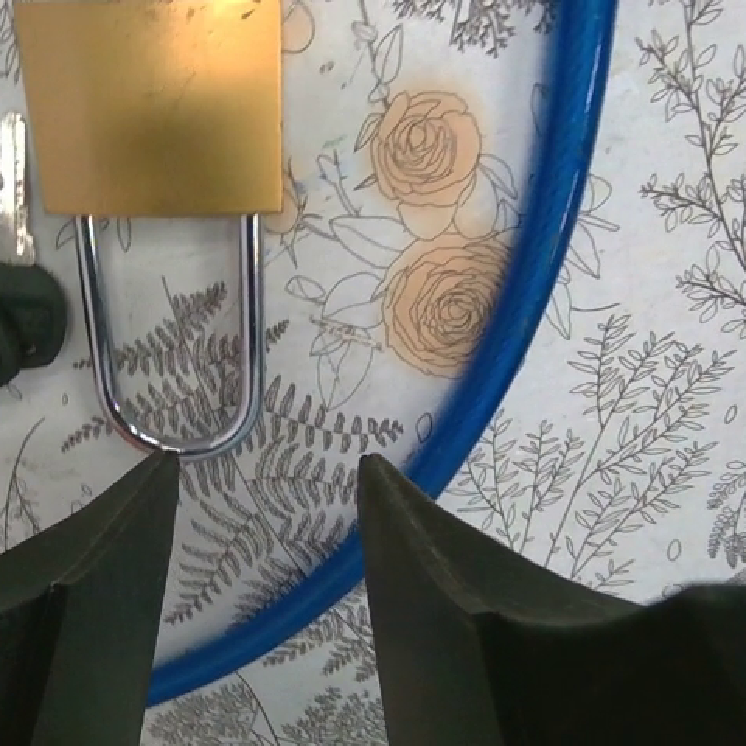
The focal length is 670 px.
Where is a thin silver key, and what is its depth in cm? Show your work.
Pixel: (11, 237)
Endpoints: (13, 112), (13, 264)
Size in the image = 264 - 112 = 152 px
True size ~ 3.8 cm
Depth = focal length * true size / size in the image = 670 * 3.8 / 152 = 16.8 cm
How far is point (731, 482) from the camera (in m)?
0.193
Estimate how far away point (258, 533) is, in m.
0.209
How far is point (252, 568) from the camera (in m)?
0.214
